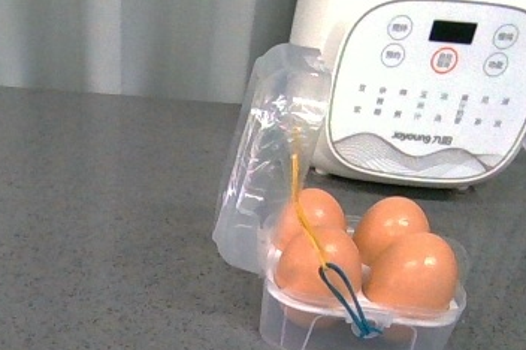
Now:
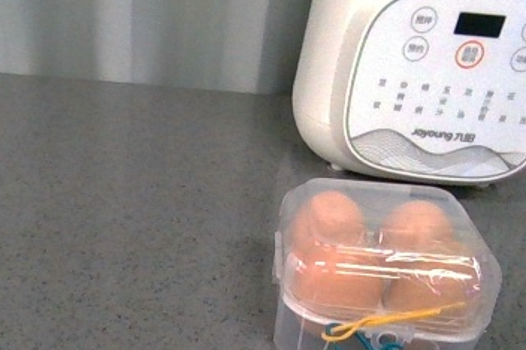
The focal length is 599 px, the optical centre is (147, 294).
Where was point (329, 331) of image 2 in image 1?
[311, 318]
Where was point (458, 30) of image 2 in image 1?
[432, 37]
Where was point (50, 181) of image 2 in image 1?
[42, 186]
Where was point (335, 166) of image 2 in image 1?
[319, 171]
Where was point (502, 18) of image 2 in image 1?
[474, 26]
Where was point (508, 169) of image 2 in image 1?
[485, 170]
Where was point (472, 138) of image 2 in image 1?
[450, 140]
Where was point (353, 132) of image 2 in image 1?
[335, 136]
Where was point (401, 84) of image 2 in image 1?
[380, 89]
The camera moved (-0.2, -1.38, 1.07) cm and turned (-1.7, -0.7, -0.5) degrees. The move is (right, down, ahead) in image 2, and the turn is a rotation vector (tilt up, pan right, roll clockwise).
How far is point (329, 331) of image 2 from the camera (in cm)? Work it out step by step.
Same point in image 1: (311, 318)
Lens distortion: small
Corrected for the turn = (311, 318) rotated by (1.7, 0.7, 0.5) degrees = (319, 302)
Parallax in y = 302 − 331 = -29 px
Pixels from centre = 302 − 294 = 8 px
Depth = (focal length × move down − pixels from centre × move ahead) ÷ parallax = (599 × (-1.38) − 8 × 1.07) ÷ (-29) = (-826.62 − 8.56) ÷ (-29) = -835.18 ÷ (-29) = 28.8 cm
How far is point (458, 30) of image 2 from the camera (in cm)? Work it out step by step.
Same point in image 1: (432, 37)
Lens distortion: small
Corrected for the turn = (432, 37) rotated by (1.7, 0.7, 0.5) degrees = (447, 17)
Parallax in y = 17 − 30 = -13 px
Pixels from centre = 17 − 294 = -277 px
Depth = (focal length × move down − pixels from centre × move ahead) ÷ parallax = (599 × (-1.38) − (-277) × 1.07) ÷ (-13) = (-826.62 − (-296.39)) ÷ (-13) = -530.23 ÷ (-13) = 40.8 cm
